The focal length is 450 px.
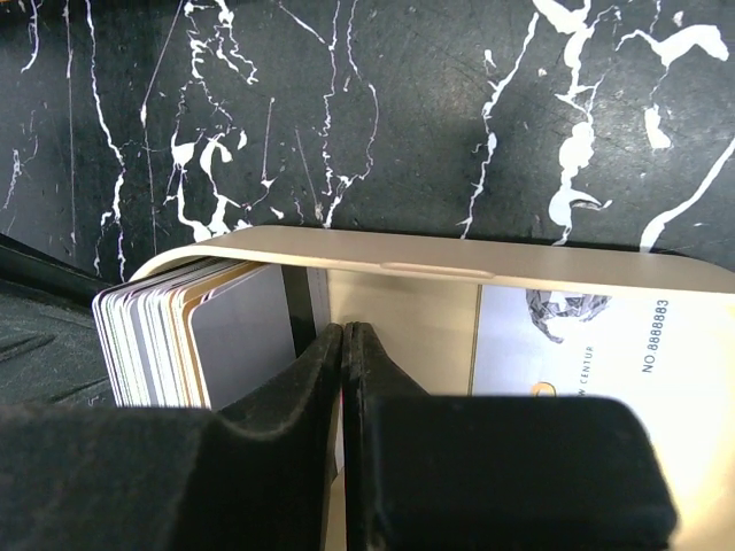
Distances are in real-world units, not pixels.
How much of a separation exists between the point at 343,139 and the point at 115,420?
0.399 feet

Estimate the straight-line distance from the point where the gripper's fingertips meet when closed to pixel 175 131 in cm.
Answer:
9.1

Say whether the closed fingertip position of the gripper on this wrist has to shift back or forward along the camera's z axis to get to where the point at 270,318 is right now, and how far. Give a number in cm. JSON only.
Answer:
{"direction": "back", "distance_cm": 2.1}

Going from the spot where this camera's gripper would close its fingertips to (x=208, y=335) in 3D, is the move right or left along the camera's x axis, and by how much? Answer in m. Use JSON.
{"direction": "left", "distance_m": 0.029}

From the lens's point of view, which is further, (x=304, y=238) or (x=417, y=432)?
(x=304, y=238)

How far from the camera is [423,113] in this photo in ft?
0.434

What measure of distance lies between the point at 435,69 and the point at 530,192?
1.74 inches

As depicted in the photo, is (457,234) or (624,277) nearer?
(624,277)

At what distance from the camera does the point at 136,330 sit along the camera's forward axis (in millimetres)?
103

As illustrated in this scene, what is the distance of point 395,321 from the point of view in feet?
0.488

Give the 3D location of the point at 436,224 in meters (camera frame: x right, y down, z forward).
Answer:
(0.021, -0.017, 0.141)

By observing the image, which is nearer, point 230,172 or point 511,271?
point 511,271

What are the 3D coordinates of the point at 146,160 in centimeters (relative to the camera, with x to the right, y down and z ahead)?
(-8.0, -4.3, 16.3)

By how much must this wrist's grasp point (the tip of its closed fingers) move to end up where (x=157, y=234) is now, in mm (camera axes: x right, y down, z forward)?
(-72, -34, 21)

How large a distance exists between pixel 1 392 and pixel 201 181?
89 millimetres

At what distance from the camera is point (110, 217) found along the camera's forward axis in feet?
0.571

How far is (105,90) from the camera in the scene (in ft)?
0.521

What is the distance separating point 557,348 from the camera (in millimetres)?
136

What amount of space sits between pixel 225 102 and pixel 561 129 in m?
0.104

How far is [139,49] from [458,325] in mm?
141

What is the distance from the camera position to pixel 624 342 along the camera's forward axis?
129 mm

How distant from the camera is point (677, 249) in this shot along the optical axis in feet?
0.408

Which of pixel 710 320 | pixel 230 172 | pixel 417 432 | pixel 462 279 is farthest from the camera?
pixel 230 172

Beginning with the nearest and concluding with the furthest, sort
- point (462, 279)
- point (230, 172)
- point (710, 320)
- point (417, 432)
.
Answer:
1. point (417, 432)
2. point (462, 279)
3. point (710, 320)
4. point (230, 172)

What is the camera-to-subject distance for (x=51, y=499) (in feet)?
0.095

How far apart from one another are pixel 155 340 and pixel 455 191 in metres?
0.091

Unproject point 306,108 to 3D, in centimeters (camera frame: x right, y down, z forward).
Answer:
(-2.0, -5.4, 14.1)
